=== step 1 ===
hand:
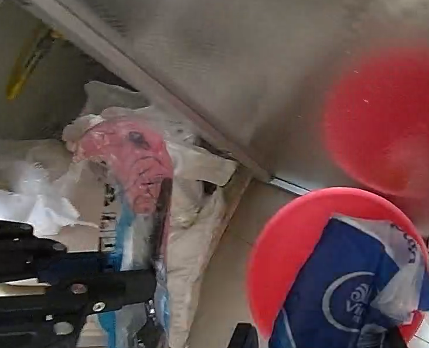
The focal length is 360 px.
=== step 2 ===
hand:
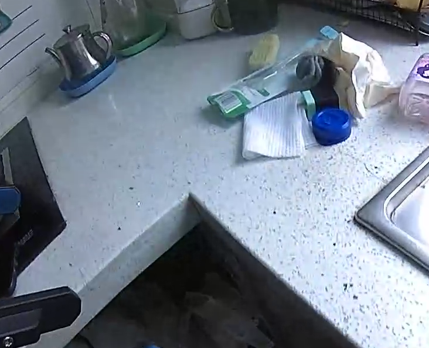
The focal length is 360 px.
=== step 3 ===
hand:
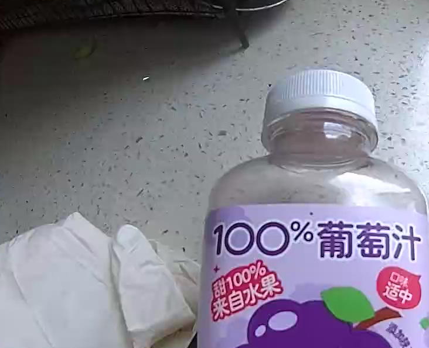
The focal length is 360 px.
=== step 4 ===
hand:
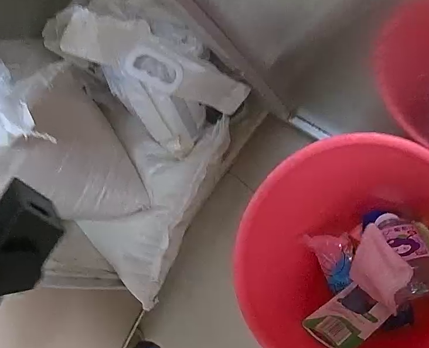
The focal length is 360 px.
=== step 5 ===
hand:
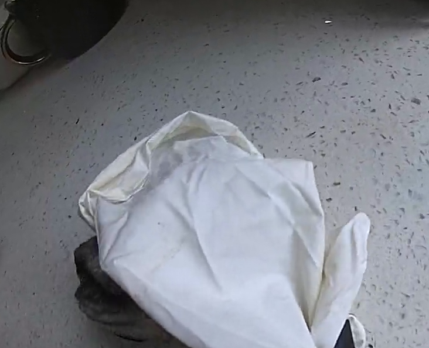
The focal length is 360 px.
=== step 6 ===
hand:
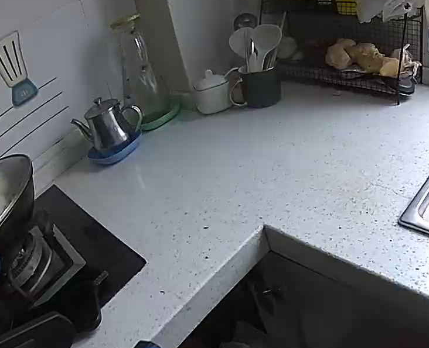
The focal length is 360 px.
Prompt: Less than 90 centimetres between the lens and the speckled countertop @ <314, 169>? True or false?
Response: True

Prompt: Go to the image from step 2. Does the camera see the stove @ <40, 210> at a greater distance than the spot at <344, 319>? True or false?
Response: True

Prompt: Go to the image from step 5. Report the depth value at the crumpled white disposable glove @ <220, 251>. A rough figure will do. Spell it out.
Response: Eleven centimetres

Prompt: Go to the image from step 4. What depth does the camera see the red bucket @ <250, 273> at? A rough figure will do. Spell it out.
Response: Twenty-six centimetres

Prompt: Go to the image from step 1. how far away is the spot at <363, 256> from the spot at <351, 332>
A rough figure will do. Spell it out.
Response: Two centimetres

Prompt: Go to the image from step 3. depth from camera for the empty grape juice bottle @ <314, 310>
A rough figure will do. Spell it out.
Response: Seven centimetres

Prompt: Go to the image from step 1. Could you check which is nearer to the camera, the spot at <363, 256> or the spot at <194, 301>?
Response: The spot at <363, 256>

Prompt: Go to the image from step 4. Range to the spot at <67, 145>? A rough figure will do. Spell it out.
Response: Thirty-five centimetres

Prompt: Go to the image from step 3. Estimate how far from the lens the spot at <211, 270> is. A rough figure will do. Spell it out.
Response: Nine centimetres

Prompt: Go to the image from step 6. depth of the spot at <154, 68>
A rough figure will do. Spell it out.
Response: Seventy-eight centimetres

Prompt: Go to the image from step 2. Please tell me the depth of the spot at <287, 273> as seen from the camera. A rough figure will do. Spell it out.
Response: Twenty-seven centimetres

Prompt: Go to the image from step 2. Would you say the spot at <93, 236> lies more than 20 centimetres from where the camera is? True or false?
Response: True

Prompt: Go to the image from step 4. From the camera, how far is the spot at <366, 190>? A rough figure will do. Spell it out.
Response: Thirty-two centimetres

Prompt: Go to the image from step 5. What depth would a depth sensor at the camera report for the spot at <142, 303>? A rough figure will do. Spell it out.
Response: Ten centimetres

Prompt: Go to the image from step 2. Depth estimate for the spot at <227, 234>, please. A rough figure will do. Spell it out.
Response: Thirty-three centimetres

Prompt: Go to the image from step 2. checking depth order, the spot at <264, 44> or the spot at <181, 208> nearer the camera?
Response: The spot at <181, 208>

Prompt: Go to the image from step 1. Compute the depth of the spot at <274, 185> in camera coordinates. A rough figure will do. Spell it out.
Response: Sixty centimetres

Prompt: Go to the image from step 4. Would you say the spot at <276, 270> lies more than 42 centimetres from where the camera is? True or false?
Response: False

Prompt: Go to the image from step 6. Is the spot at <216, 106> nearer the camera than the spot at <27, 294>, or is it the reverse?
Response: The spot at <27, 294>

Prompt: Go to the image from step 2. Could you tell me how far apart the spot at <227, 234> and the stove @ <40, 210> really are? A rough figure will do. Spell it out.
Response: Twenty-eight centimetres

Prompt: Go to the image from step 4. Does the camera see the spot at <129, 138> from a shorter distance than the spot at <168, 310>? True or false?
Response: True

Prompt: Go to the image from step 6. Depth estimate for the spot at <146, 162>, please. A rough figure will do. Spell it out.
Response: Seventy centimetres

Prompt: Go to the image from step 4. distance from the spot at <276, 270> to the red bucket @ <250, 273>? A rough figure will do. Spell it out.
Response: Five centimetres

